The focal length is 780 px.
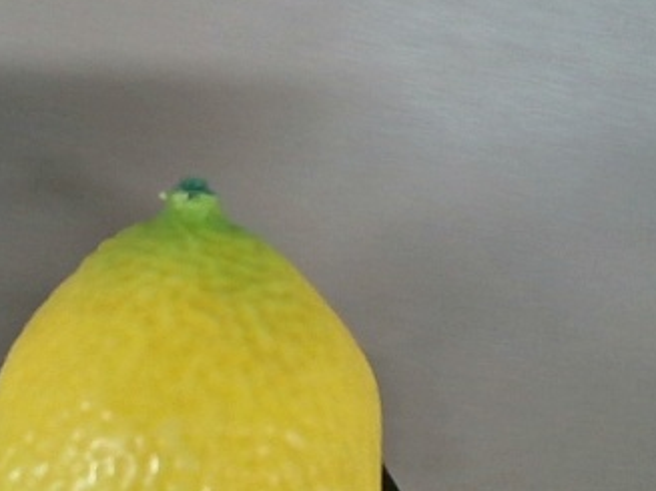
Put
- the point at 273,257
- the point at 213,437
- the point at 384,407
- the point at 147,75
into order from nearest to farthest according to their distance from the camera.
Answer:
the point at 213,437 < the point at 273,257 < the point at 147,75 < the point at 384,407

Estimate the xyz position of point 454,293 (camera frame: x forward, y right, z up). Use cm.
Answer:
(21.0, 3.3, -1.2)

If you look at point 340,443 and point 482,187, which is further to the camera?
point 482,187

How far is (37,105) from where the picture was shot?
19.1 cm

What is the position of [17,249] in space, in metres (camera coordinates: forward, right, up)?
(0.198, -0.082, -0.001)

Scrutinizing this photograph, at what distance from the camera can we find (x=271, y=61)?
0.634 ft

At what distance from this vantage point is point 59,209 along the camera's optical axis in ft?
0.646

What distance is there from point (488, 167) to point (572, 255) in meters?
0.033

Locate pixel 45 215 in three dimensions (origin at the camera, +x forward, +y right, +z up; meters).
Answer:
(0.197, -0.074, 0.008)

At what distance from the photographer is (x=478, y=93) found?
19.9 centimetres

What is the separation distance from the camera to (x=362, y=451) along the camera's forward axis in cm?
11.5

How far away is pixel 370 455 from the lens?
11.9 cm

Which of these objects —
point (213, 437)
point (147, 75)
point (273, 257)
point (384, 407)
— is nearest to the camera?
point (213, 437)

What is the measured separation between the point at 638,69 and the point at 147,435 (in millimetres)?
160

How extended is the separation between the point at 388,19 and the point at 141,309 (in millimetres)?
116

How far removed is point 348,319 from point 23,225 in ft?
0.292

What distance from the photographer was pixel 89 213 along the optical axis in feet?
0.649

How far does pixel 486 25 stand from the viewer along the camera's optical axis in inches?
7.70

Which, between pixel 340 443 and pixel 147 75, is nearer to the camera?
pixel 340 443

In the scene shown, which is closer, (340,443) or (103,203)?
(340,443)

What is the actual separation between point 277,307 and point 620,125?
5.06 inches

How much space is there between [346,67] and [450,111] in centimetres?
2.9

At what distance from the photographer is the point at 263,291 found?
114 millimetres
